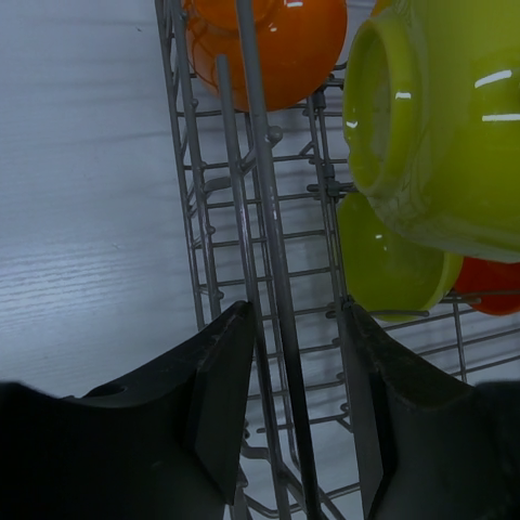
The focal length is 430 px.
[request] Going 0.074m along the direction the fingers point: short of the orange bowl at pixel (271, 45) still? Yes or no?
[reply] Yes.
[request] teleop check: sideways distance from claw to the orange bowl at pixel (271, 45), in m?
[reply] 0.021m left.
